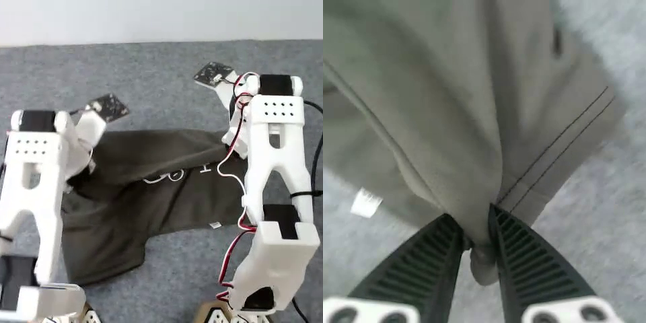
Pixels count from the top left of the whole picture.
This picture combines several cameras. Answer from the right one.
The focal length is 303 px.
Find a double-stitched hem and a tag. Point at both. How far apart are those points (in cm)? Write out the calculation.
Double-stitched hem: at (566, 145), depth ≈ 18.8 cm
Tag: at (365, 202), depth ≈ 21.5 cm
Difference across the image ≈ 14.2 cm
Depth difference = 21.5 − 18.8 = 2.7 cm
Total distance = √(difference across the image² + depth difference²) = √(14.2² + 2.7²) = 14.5 cm
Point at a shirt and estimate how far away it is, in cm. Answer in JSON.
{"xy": [448, 101], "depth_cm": 15.2}
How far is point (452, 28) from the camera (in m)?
0.152
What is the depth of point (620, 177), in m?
0.214
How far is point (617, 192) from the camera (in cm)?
21.8
